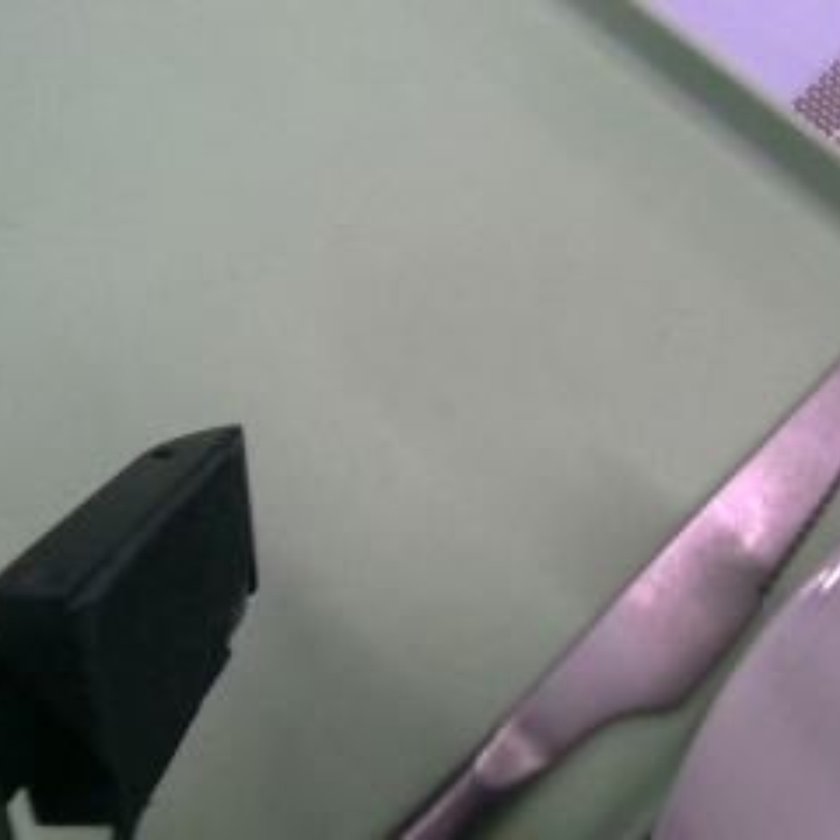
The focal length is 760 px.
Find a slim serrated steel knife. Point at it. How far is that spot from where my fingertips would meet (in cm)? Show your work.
Where the fingertips would meet: pixel (555, 463), depth ≈ 11.2 cm
Slim serrated steel knife: pixel (736, 540), depth ≈ 14.7 cm
Ahead = object depth - fingertip depth = 14.7 - 11.2 = 3.5 cm
Right of the fingertips ≈ 3.8 cm
Down from the fingertips ≈ 1.7 cm
Distance = √(ahead² + right² + down²) = √(3.5² + 3.8² + 1.7²) = 5.4 cm
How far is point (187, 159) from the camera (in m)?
0.183
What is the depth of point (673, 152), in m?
0.170
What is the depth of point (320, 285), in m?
0.171
